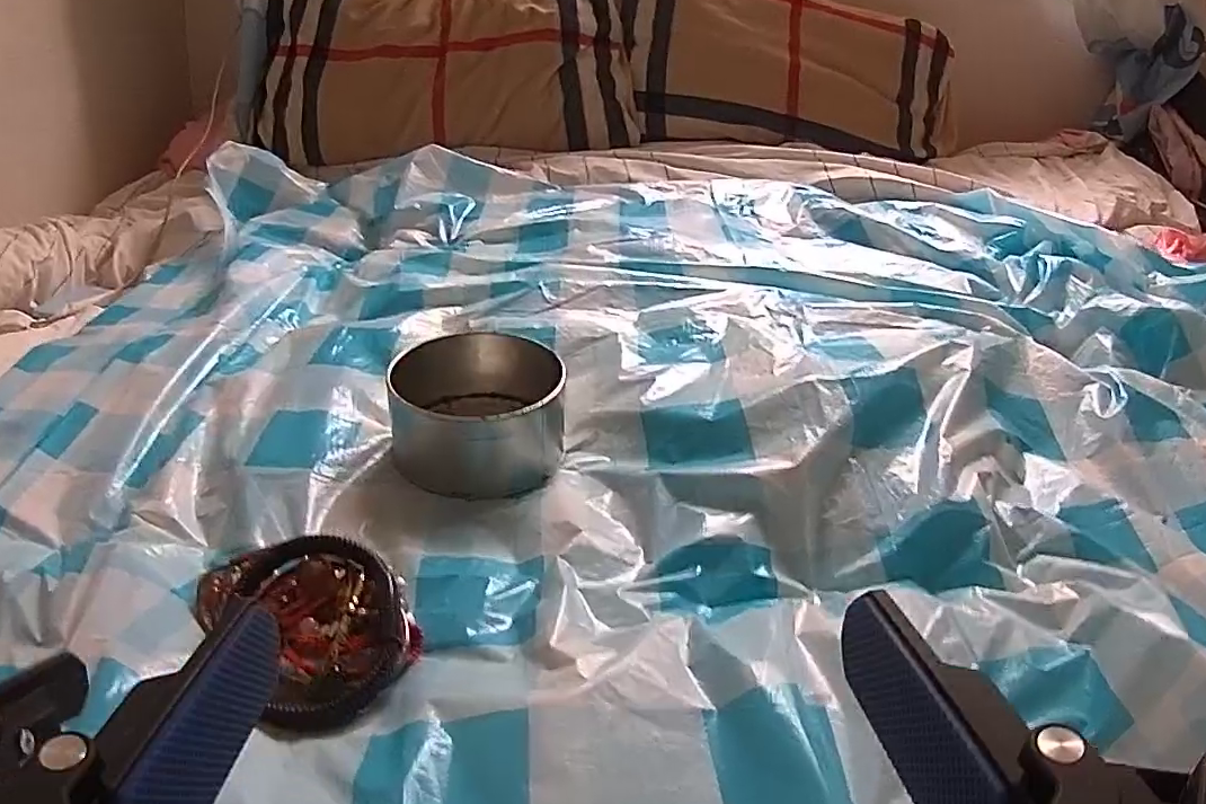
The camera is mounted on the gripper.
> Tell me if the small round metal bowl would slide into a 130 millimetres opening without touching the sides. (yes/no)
Yes
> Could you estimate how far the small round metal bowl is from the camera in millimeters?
Roughly 341 millimetres.
